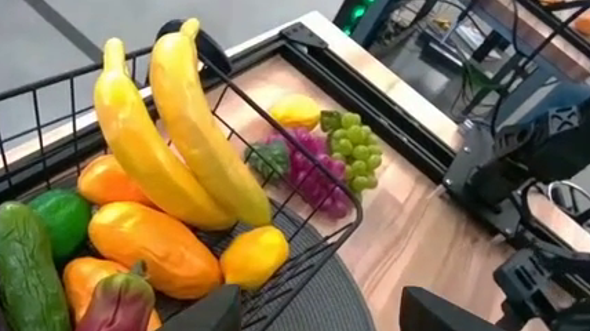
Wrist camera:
**Question:** If the banana seen at (167, 182) were nudged slightly rightward in the image, would it get farther sideways from the cucumber seen at (35, 302)?
A) yes
B) no
**Answer:** A)

**Question:** In image pixels, stepping by dx = x of the cucumber seen at (35, 302) minus x of the banana seen at (167, 182) moves you which way, right or left?
A) left
B) right
**Answer:** A)

**Question:** To protect a centred gripper from the red pepper seen at (112, 327), on which side should a bumper pad go, left or right?
A) right
B) left
**Answer:** B)

**Question:** From the camera's view, which side of the gripper, left or right, is the same side the red pepper seen at (112, 327) is on?
A) right
B) left
**Answer:** B)

